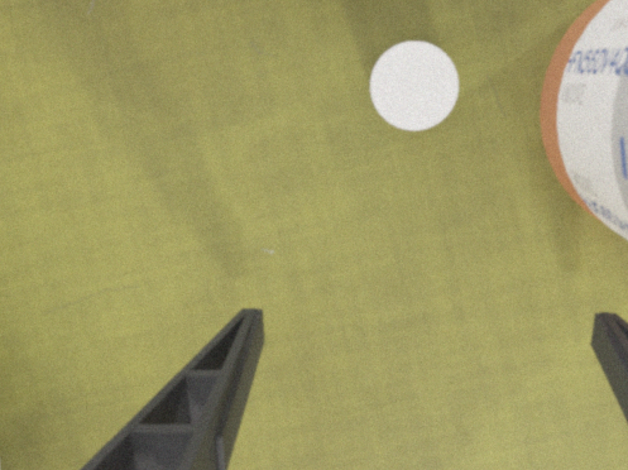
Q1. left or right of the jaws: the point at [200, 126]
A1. I'd say left.

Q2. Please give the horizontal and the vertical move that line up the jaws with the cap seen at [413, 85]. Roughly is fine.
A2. That's 0 in left and 2 in up.

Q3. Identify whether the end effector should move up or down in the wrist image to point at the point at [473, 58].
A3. Up, in the image.

